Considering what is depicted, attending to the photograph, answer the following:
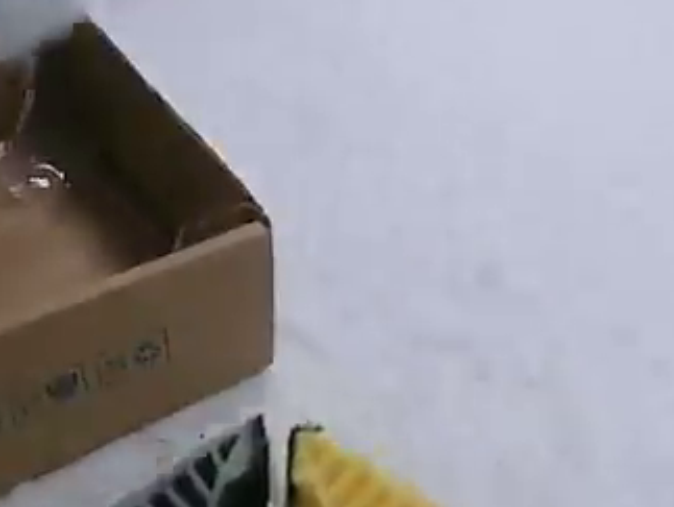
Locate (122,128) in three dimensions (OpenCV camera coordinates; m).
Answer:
(-0.072, -0.042, 0.318)

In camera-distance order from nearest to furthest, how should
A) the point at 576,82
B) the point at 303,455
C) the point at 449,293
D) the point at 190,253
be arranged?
the point at 303,455, the point at 190,253, the point at 449,293, the point at 576,82

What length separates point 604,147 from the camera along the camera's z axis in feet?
1.23

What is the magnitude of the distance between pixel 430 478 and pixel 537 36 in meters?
0.25

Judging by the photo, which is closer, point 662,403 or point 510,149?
point 662,403

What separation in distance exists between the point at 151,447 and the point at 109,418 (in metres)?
0.01

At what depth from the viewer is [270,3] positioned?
1.497 ft

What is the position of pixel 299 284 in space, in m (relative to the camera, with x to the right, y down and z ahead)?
(-0.012, 0.010, 0.311)

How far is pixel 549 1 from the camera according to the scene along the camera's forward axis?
0.47 m

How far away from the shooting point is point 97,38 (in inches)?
12.39

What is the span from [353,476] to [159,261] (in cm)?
13.1

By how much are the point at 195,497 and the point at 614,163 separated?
0.29m

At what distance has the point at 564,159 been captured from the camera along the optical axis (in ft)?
1.20

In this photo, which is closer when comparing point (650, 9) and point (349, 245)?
point (349, 245)

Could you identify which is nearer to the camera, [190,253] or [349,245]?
[190,253]

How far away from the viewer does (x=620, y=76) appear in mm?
414

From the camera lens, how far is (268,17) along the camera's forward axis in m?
0.45

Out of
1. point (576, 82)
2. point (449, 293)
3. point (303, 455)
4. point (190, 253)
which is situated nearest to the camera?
point (303, 455)

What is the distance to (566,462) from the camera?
0.857ft

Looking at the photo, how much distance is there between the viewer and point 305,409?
272 millimetres

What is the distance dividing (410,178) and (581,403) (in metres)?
0.12

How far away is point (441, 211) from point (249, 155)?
0.08 metres

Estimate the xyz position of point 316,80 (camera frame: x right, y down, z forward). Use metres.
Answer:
(-0.009, -0.075, 0.406)
